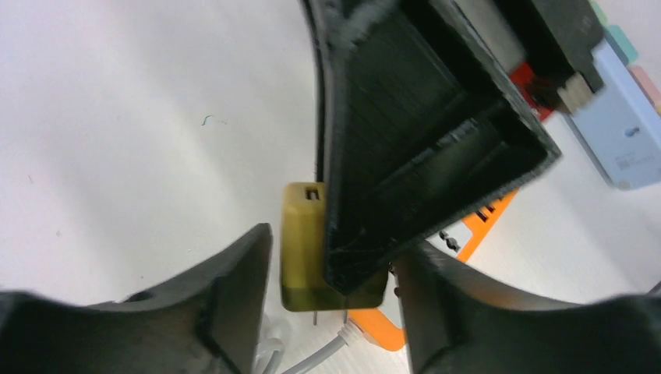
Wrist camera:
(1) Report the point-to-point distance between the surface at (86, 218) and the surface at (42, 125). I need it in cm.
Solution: approximately 7.6 cm
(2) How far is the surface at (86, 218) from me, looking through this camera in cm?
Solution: approximately 22.8 cm
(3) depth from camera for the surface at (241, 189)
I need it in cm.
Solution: approximately 24.7 cm
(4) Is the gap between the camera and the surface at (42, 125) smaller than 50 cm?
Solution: yes
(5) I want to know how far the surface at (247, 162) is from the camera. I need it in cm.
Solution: approximately 25.2 cm
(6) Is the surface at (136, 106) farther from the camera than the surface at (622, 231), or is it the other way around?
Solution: the surface at (622, 231)
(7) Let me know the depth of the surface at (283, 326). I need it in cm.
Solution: approximately 23.2 cm
